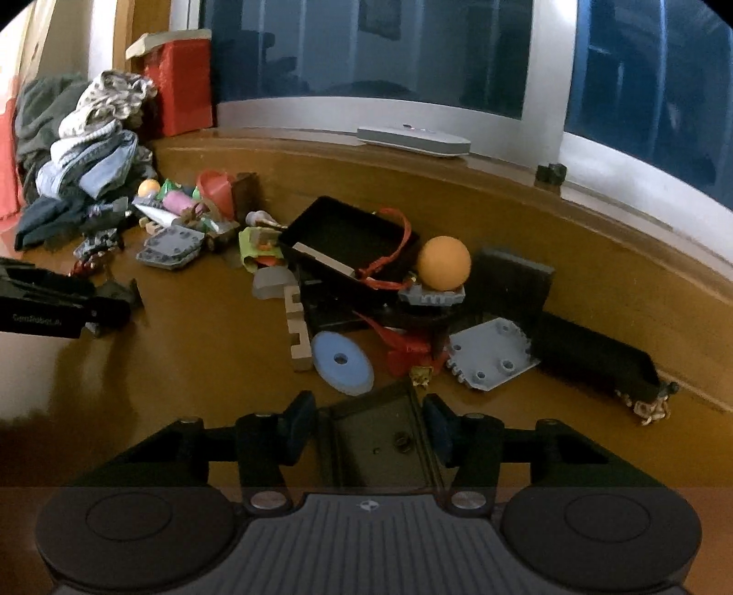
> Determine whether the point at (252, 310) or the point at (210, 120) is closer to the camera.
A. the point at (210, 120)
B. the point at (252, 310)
B
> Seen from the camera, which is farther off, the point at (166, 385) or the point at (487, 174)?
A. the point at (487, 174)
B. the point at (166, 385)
A
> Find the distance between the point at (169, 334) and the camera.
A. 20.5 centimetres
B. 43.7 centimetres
A
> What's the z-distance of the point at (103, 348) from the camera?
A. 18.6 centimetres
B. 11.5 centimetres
A
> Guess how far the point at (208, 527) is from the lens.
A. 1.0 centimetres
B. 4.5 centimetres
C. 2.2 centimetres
B
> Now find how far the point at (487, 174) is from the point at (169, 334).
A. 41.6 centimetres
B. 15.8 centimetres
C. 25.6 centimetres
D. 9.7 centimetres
C
